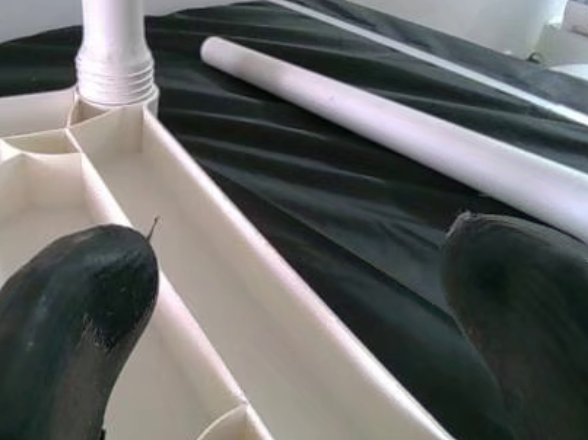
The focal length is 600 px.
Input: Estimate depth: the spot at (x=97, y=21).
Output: About 37.1 cm
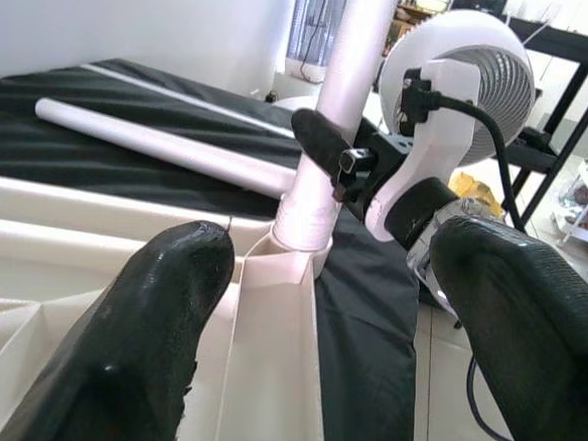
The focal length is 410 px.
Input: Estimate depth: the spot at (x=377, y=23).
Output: About 29.8 cm
